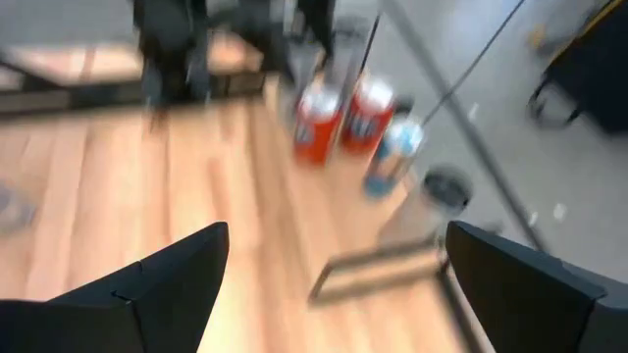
Query: If the goal is to move the gripper away from the blue can at (404, 136), is the correct sideways direction left or right?
[A] right
[B] left
Result: [B]
Query: Is the gripper's fingertip position past the red can at (371, 108) after moving 150 mm forward?
[A] No
[B] Yes
Result: [A]
Query: Is the red can at (371, 108) left or right of the fingertips from this viewpoint?
[A] left
[B] right
Result: [B]
